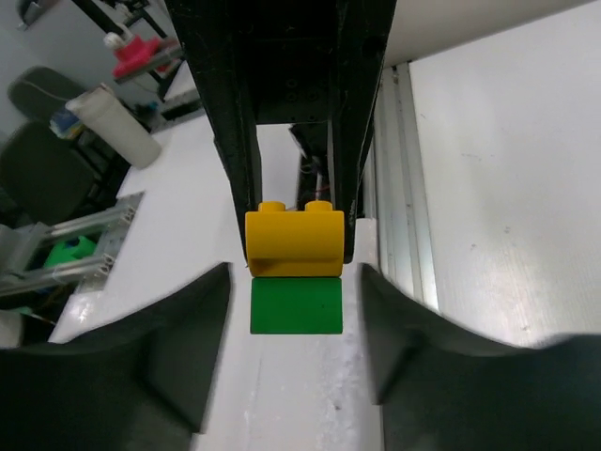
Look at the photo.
**I'm checking: the spot at pixel x=560, y=162 further than 20 cm from the camera? Reply YES or NO.**
YES

**I'm checking: the spot at pixel x=535, y=107 further than 30 cm from the camera? Reply YES or NO.**
YES

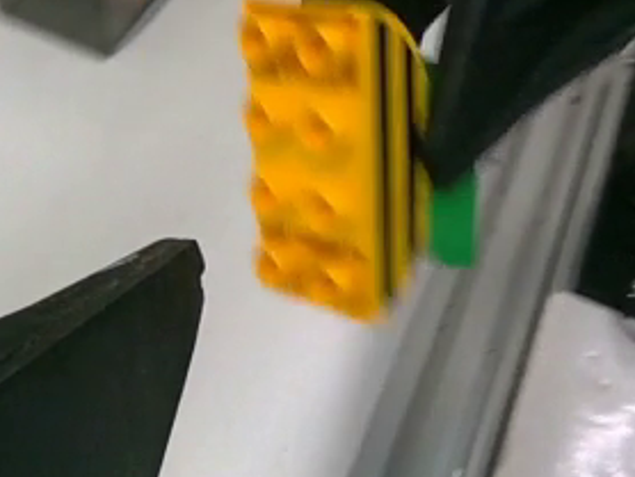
**I'm checking: the spot at pixel x=94, y=83 further than 130 cm from the camera? Reply YES or NO.**
NO

**I'm checking: the spot at pixel x=611, y=14 further than 50 cm from the camera? Reply YES or NO.**
NO

